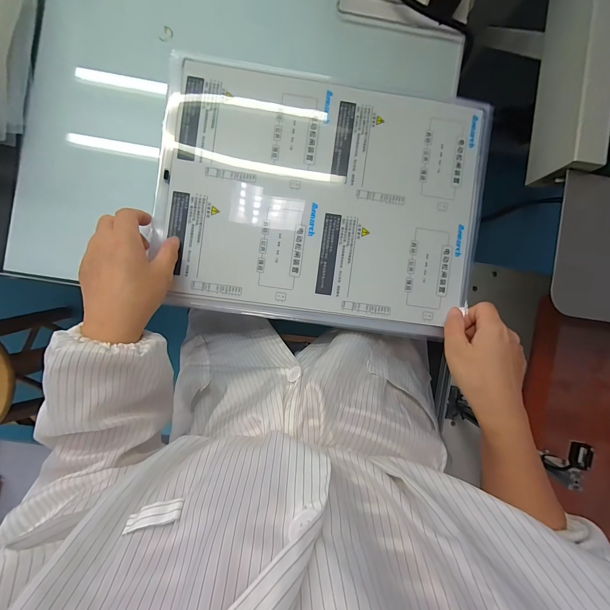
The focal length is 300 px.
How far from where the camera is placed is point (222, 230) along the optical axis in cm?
35.6

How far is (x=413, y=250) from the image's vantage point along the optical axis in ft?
1.198

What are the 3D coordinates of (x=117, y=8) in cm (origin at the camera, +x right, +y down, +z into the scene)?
(-26.6, -42.1, 42.4)

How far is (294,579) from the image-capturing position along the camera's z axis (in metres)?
0.134

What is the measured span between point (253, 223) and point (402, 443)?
0.932 ft

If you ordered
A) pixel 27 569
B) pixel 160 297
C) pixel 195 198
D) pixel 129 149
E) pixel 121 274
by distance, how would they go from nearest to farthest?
1. pixel 27 569
2. pixel 121 274
3. pixel 160 297
4. pixel 195 198
5. pixel 129 149

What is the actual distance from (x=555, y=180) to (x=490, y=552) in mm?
437

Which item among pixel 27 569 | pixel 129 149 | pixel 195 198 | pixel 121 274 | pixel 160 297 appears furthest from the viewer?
pixel 129 149

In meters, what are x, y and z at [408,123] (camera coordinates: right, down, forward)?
(0.126, -0.221, 0.364)

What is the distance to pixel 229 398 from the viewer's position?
1.075ft

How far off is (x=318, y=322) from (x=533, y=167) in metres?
0.378

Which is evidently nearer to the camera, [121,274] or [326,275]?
[121,274]

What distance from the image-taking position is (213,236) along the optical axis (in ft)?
1.168

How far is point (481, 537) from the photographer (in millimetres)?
181

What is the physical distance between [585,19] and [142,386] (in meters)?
0.659

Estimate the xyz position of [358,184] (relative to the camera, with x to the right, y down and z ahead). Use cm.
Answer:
(6.5, -14.5, 36.1)

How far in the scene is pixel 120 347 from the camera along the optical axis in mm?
256

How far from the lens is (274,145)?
1.171 ft

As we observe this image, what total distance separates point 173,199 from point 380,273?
10.28 inches

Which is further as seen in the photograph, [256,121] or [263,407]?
[256,121]

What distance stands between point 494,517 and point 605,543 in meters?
0.192

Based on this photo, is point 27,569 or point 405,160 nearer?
point 27,569

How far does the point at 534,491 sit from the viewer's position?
11.14 inches
